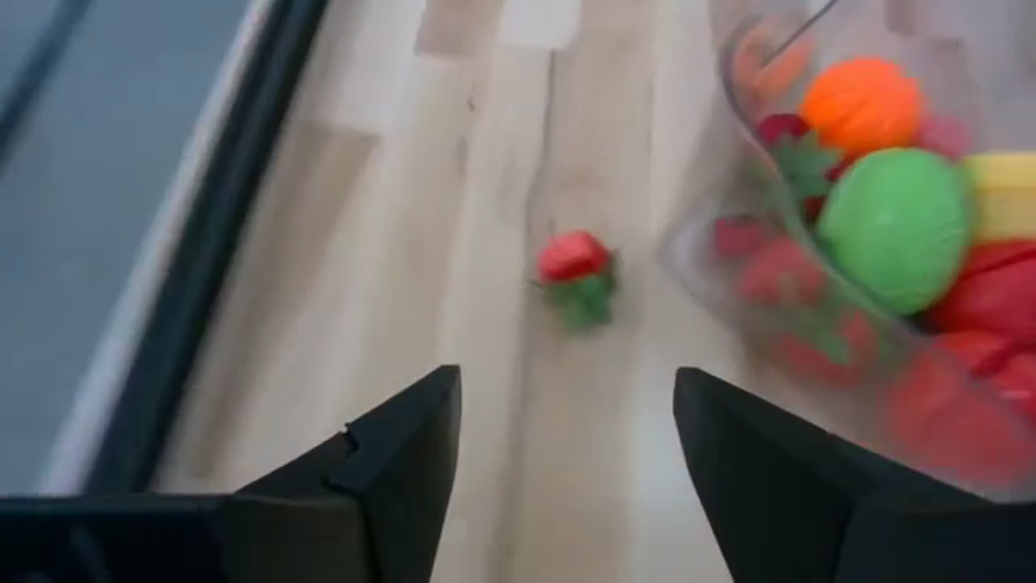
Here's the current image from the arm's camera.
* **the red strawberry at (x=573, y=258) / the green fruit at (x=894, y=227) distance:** 12 centimetres
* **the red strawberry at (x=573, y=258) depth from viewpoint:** 21 centimetres
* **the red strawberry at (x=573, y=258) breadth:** 2 centimetres
